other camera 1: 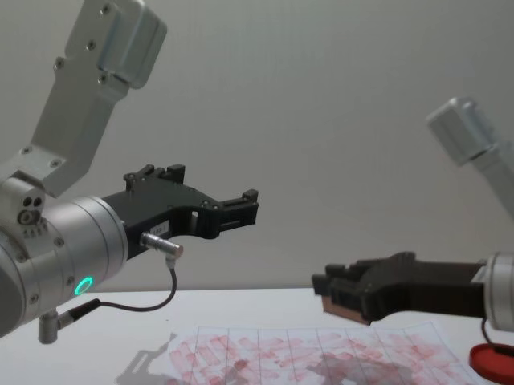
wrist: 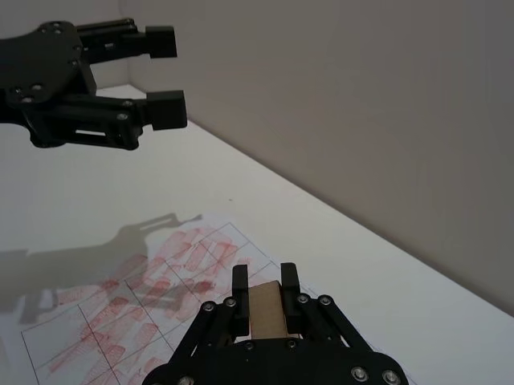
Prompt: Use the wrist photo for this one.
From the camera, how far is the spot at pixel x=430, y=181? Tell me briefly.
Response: Somewhere near 28.6 centimetres.

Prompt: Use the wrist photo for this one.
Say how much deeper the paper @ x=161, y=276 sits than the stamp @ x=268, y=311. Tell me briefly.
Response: That's about 14.5 centimetres.

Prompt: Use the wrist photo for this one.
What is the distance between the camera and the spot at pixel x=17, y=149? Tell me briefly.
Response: It's 44.9 centimetres away.

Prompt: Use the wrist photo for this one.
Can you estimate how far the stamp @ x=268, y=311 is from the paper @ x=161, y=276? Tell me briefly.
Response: Best guess: 17.4 centimetres.

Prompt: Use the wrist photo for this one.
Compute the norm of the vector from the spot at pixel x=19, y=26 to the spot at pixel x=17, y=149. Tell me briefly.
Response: Roughly 27.9 centimetres in a straight line.

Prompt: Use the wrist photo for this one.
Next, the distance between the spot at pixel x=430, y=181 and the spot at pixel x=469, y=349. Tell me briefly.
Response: Best guess: 14.0 centimetres.

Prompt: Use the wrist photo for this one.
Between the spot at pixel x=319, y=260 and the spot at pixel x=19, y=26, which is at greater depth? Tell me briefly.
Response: The spot at pixel x=19, y=26.

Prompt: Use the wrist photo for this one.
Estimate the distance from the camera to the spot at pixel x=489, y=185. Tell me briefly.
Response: It's 25.2 centimetres away.

